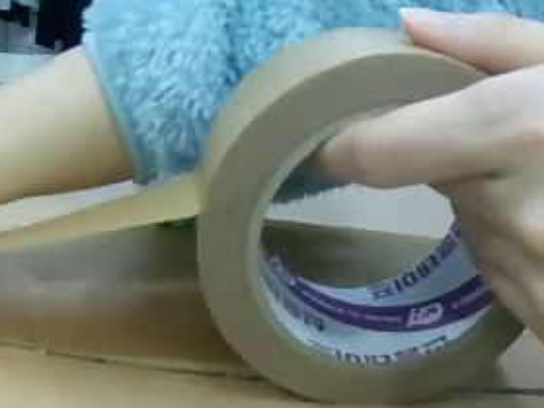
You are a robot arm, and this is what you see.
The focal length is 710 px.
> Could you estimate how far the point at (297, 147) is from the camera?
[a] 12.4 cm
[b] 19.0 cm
b
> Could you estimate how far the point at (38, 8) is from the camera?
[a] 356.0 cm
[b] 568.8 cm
a
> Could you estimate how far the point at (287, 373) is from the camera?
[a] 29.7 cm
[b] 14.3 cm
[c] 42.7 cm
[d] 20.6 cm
d
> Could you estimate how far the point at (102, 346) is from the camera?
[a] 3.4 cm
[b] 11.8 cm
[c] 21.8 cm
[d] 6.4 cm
c
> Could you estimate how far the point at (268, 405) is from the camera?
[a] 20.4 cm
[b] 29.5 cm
a
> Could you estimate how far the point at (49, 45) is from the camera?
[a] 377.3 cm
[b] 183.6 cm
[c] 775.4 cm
a
